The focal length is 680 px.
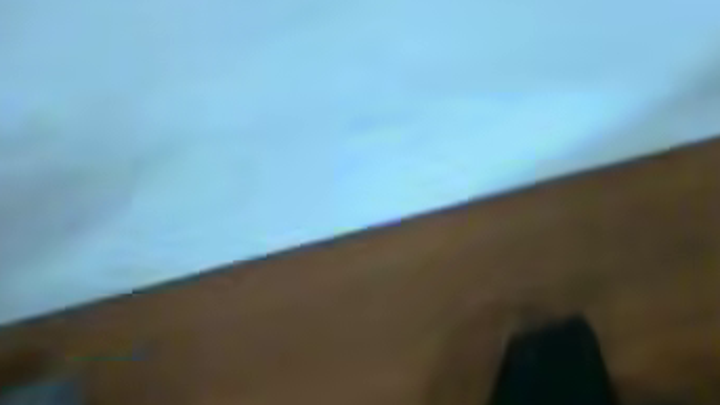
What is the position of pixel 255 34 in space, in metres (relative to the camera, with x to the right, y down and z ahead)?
(-0.043, -0.069, 0.284)

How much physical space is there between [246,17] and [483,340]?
247 mm

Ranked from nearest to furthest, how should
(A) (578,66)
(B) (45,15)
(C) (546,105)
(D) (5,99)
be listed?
(B) (45,15), (D) (5,99), (A) (578,66), (C) (546,105)

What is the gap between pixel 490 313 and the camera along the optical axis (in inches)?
16.79

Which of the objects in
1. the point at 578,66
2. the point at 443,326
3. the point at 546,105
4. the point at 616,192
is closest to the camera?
the point at 578,66

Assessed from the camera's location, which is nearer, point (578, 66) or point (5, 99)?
point (5, 99)

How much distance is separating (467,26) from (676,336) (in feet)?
0.786

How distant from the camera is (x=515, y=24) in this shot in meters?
0.315

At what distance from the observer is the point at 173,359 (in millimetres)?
435

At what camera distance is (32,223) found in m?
0.366

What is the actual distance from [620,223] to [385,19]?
0.242 m

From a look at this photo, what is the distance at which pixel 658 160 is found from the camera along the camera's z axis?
464mm

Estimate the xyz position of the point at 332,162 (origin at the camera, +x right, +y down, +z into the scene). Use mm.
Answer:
(-14, -22, 382)

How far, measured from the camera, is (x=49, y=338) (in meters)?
0.450

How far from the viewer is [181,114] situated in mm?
317

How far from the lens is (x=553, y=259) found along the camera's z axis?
43.9 centimetres

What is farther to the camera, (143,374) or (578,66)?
(143,374)

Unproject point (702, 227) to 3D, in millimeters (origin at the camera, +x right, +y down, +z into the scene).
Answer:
(227, 17, 438)

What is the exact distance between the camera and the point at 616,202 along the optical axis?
45.3 centimetres

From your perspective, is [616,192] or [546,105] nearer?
[546,105]

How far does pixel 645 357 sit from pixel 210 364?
267 mm

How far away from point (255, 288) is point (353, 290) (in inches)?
2.55

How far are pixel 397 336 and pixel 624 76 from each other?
0.674ft
